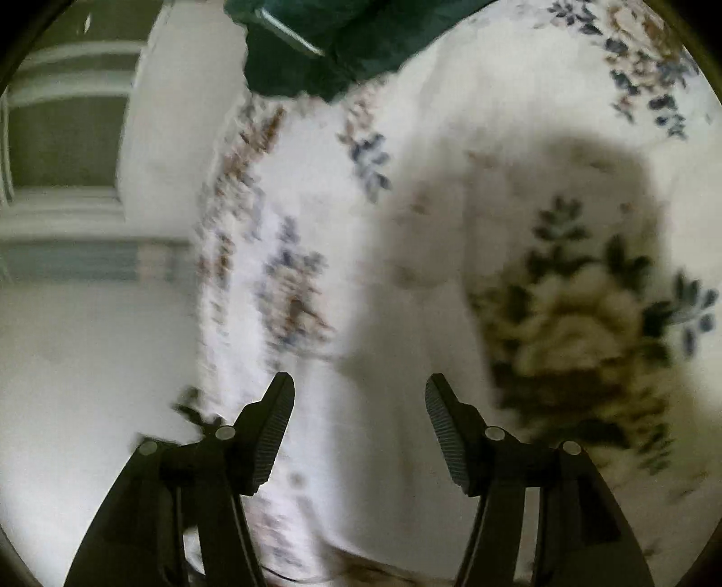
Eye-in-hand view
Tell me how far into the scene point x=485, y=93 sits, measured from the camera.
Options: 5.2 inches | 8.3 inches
5.2 inches
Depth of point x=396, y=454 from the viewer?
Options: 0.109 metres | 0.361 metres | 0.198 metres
0.198 metres
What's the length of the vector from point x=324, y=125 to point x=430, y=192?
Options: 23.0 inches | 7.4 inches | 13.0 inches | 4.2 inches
7.4 inches
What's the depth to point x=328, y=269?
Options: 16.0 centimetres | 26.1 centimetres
26.1 centimetres
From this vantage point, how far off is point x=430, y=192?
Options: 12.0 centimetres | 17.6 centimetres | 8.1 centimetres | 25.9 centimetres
17.6 centimetres
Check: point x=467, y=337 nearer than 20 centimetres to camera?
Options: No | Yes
Yes
